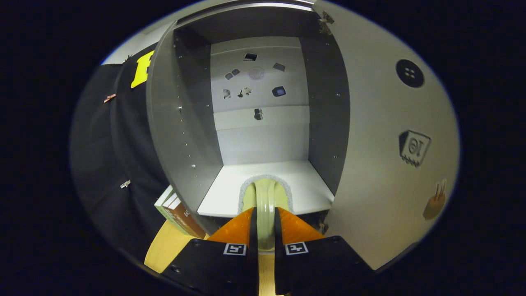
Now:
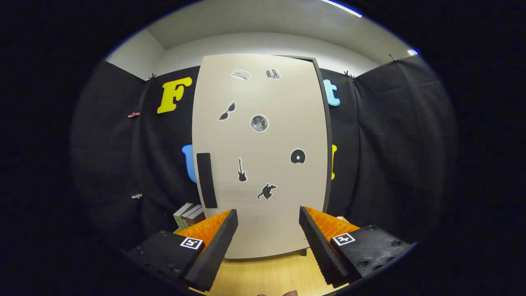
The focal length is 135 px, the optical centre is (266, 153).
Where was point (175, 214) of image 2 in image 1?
[156, 204]
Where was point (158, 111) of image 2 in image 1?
[132, 85]
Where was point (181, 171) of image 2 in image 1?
hidden
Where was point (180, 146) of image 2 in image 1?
hidden
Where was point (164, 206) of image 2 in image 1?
[155, 190]
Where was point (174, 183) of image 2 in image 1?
[158, 162]
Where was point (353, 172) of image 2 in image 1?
hidden
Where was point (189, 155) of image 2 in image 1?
hidden
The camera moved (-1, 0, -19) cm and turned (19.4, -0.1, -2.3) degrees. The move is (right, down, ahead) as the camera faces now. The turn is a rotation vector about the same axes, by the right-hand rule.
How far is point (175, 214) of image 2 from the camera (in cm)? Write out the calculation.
In image 1: (156, 204)
Lens distortion: too large to triangulate
Depth ~ 44.9 cm
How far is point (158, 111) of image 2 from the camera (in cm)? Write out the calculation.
In image 1: (132, 85)
Lens distortion: too large to triangulate
Depth ~ 69.6 cm
